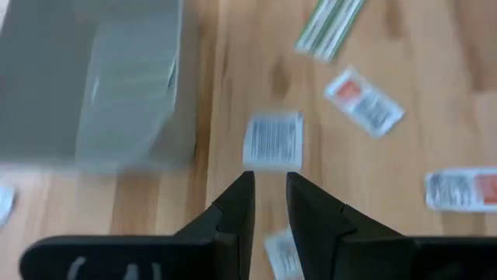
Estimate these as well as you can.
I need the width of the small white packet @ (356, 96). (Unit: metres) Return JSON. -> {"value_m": 0.036}
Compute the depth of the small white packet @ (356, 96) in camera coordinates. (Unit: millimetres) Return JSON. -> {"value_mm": 219}
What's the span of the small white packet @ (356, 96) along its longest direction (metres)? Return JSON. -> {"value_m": 0.062}
